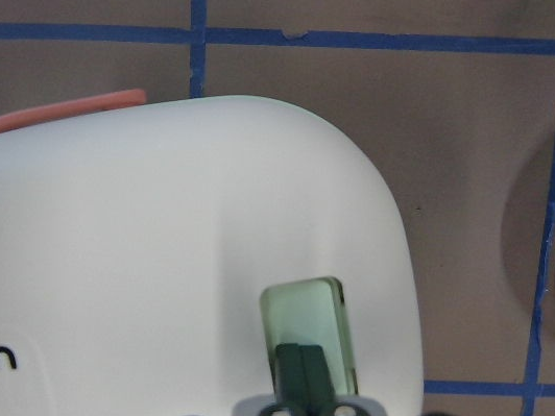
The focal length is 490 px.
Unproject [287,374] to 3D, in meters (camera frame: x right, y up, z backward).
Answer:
(0.003, -0.047, -0.138)

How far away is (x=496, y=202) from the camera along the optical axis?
335mm

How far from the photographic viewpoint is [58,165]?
5.77 inches

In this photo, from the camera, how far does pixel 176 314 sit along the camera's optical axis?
5.85 inches

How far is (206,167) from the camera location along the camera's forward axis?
147 mm

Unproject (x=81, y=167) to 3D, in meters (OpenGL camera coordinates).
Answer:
(-0.060, 0.012, -0.147)

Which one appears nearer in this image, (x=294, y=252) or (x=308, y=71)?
(x=294, y=252)

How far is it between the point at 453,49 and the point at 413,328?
0.220 meters

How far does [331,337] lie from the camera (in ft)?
0.499

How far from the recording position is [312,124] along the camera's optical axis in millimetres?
159

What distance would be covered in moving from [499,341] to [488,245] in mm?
71

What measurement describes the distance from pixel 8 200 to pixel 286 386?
0.099m

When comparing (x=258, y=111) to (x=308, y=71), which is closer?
(x=258, y=111)

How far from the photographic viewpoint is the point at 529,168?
1.090ft

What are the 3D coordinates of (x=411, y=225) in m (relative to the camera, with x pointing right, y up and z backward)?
(0.092, -0.012, -0.337)

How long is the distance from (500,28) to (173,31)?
0.212 meters

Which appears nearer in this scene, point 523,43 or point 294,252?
point 294,252

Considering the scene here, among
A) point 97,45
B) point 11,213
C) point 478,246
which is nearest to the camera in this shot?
point 11,213

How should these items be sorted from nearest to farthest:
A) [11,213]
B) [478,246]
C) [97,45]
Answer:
[11,213], [97,45], [478,246]

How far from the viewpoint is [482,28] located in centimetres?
31.7

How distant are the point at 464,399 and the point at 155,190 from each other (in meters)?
0.309

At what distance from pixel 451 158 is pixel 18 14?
0.300 meters

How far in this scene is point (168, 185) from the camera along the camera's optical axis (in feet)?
0.480
